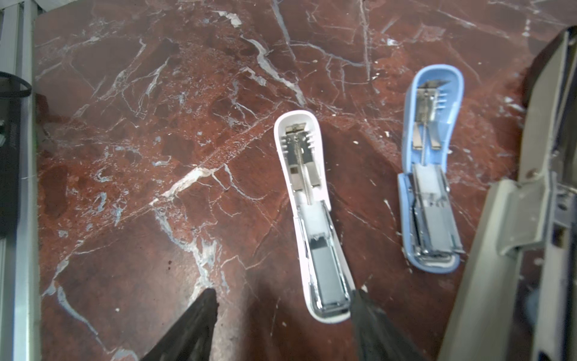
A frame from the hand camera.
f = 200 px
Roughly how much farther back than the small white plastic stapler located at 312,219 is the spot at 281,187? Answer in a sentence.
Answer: The spot at 281,187 sits 0.028m further back.
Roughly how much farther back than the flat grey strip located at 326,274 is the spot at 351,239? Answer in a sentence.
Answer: The spot at 351,239 sits 0.020m further back.
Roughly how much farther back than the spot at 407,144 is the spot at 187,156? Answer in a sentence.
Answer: The spot at 187,156 sits 0.042m further back.
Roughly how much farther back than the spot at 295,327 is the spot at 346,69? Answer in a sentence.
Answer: The spot at 346,69 sits 0.082m further back.
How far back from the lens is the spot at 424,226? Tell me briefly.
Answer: Somewhere near 0.115m.
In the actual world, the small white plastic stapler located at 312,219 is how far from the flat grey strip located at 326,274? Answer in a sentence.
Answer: It's about 0.029m.
